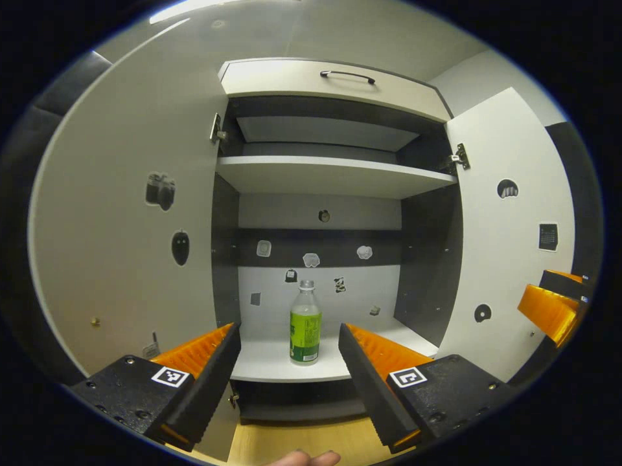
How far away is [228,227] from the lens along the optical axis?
434 millimetres

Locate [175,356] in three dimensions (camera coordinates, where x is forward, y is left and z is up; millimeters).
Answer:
(78, 74, -80)

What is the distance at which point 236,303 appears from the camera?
1.593 ft

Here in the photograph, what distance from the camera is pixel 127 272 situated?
102mm

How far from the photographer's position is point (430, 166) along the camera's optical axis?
1.386 ft

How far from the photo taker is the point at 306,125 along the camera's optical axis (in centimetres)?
44.2

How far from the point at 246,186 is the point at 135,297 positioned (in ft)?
1.31

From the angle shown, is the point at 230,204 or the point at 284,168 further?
the point at 230,204

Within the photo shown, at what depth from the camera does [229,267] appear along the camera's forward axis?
1.443 ft

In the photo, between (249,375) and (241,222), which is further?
(241,222)

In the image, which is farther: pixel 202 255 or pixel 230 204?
pixel 230 204

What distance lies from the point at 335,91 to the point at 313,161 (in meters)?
0.17

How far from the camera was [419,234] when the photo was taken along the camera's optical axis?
50.9 centimetres

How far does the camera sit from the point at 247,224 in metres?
0.53

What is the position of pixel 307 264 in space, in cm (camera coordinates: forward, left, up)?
(55.7, 0.9, -9.7)

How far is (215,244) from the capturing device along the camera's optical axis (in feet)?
1.14

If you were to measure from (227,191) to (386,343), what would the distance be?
1.423 ft

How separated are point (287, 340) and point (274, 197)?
436mm

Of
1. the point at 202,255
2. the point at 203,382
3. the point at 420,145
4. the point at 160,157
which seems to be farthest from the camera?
the point at 420,145

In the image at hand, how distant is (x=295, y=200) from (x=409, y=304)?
471 mm

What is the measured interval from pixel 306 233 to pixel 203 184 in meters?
0.35

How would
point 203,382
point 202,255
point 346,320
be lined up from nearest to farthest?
point 203,382, point 202,255, point 346,320

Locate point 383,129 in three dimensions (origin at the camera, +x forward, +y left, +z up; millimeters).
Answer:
(437, -188, 292)
